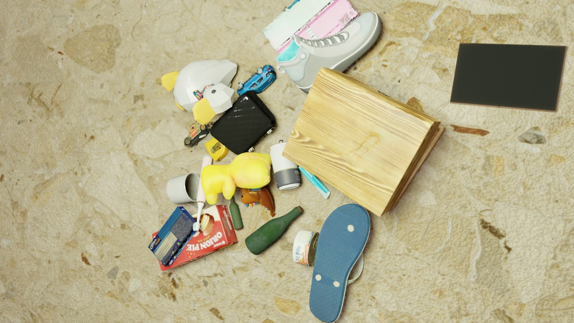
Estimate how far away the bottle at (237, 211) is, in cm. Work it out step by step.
Edges: (231, 197), (239, 229)
True span across the line of sight ≈ 9.2 cm
Apparent span = √((239 - 231)² + (229 - 197)²) = 33 px
Focal length ≈ 410 px
Distance from the camera = focal length × true span / apparent span = 410 × 9.2 / 33 = 114.3 cm
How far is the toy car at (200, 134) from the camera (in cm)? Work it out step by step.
Edges: (184, 145), (213, 123)
True span across the line of sight ≈ 10.6 cm
Apparent span = √((213 - 184)² + (145 - 123)²) = 36 px
Distance from the camera = focal length × true span / apparent span = 410 × 10.6 / 36 = 120.7 cm
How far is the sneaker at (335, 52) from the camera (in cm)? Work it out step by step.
Edges: (280, 71), (376, 13)
True span across the line of sight ≈ 27.0 cm
Apparent span = √((376 - 280)² + (71 - 13)²) = 112 px
Distance from the camera = focal length × true span / apparent span = 410 × 27.0 / 112 = 98.8 cm
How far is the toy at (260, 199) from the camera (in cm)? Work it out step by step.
Edges: (241, 200), (274, 200)
True span across the line of sight ≈ 8.8 cm
Apparent span = 274 - 241 = 33 px
Distance from the camera = focal length × true span / apparent span = 410 × 8.8 / 33 = 109.3 cm
